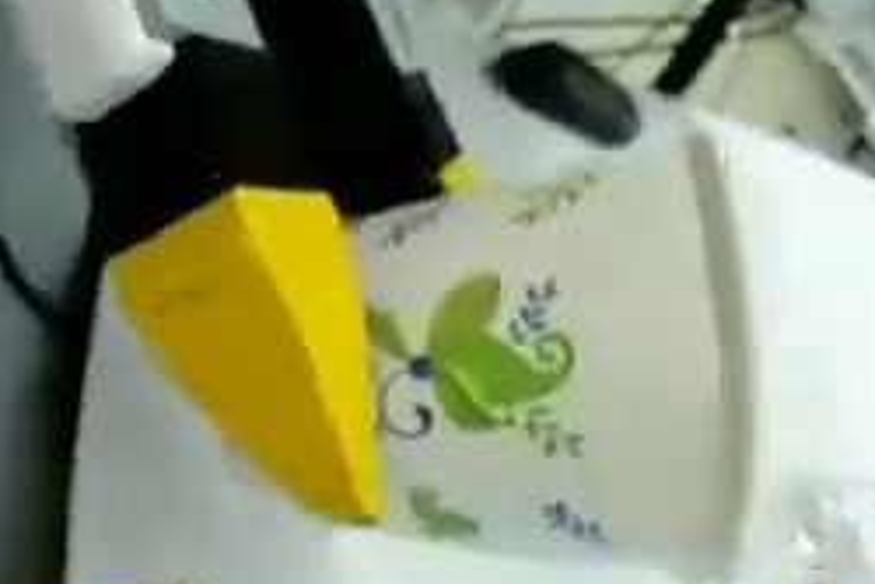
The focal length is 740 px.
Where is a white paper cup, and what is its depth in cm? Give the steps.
Location: (558, 326)
Edge pixels: (540, 185), (578, 554)
Size in the image = sqrt((578 - 540)**2 + (554 - 185)**2) = 371 px
True size ~ 5.4 cm
Distance = focal length * true size / size in the image = 740 * 5.4 / 371 = 10.8 cm
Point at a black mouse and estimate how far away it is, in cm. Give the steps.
Location: (558, 82)
Edge pixels: (502, 55), (640, 124)
Size in the image = sqrt((640 - 502)**2 + (124 - 55)**2) = 154 px
True size ~ 9.9 cm
Distance = focal length * true size / size in the image = 740 * 9.9 / 154 = 47.6 cm
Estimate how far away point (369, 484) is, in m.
0.098
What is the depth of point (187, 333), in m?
0.089
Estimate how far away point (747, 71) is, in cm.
316.1
